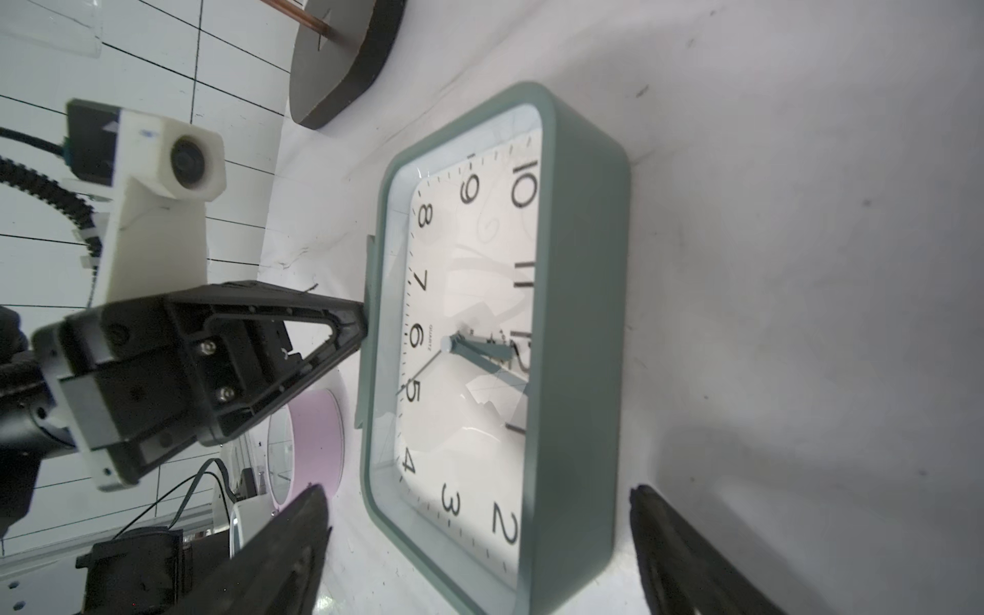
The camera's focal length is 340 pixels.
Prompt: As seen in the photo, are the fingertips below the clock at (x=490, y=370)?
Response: Yes.

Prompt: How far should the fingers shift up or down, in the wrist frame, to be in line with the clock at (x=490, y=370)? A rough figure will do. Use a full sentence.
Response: In the wrist view, the vertical jog that puts the tool tip in line with the clock at (x=490, y=370) is 0.02 metres up.

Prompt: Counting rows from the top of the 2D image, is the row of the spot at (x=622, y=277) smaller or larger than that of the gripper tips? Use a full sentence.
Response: The row number is smaller for the spot at (x=622, y=277).

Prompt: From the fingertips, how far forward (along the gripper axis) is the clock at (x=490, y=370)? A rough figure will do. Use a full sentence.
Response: To be level with the clock at (x=490, y=370), the gripper must still advance 0.03 metres.

